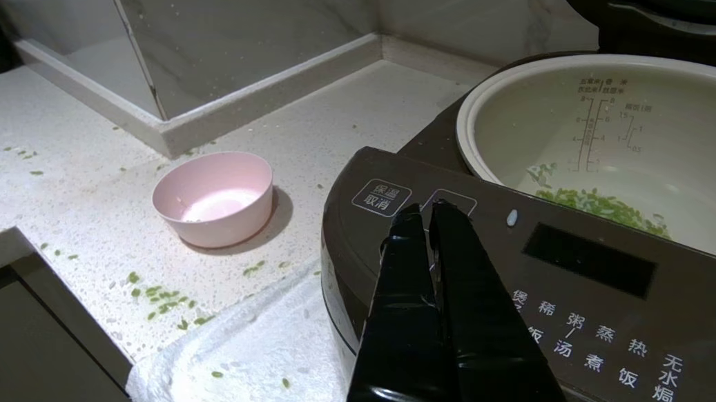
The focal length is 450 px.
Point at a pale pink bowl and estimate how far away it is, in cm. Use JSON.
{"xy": [213, 194], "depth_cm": 50.3}
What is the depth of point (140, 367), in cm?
34.3
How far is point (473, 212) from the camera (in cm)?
16.9
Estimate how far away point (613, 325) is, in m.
0.133
